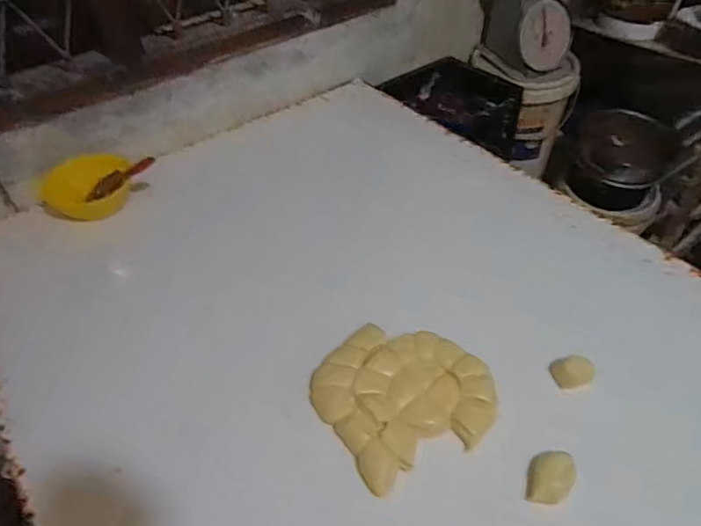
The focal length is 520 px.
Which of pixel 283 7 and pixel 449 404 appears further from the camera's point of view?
pixel 283 7

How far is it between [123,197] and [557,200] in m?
0.838

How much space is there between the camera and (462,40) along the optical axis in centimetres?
149.5

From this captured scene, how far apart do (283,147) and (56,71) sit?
48.0cm

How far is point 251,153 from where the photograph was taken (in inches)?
47.68

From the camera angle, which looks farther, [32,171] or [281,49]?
[281,49]

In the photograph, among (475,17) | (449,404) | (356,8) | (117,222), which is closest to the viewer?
(449,404)

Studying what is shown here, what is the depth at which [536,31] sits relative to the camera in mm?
1399

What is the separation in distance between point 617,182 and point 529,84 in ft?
1.378

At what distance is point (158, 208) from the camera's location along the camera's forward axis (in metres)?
1.066

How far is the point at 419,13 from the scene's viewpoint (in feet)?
4.506

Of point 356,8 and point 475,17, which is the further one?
point 475,17

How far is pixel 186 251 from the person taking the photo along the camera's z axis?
43.73 inches

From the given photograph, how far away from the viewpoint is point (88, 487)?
24.88 inches

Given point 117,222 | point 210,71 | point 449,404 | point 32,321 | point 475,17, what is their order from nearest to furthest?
1. point 449,404
2. point 32,321
3. point 117,222
4. point 210,71
5. point 475,17

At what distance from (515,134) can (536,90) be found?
0.127 metres

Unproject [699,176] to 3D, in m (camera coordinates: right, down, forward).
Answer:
(1.004, -0.249, 1.495)

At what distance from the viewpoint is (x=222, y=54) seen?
1138 mm

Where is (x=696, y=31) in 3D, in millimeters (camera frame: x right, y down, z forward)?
(921, -617, 1386)

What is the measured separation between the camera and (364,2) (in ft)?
4.148

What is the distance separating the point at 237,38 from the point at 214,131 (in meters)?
0.208

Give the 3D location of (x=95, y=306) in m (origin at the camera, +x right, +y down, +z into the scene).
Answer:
(-0.481, 0.082, 0.981)

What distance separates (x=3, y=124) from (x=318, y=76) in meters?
0.689
